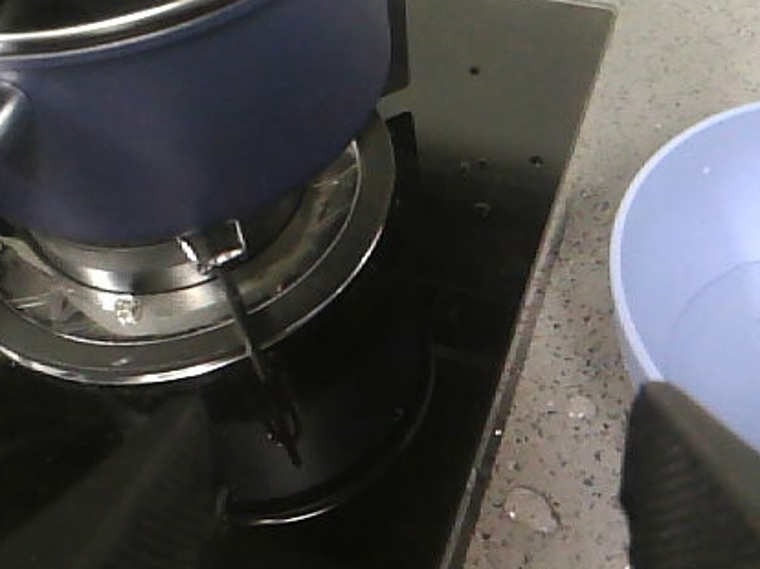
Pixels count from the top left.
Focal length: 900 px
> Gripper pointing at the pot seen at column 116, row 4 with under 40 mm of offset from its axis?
No
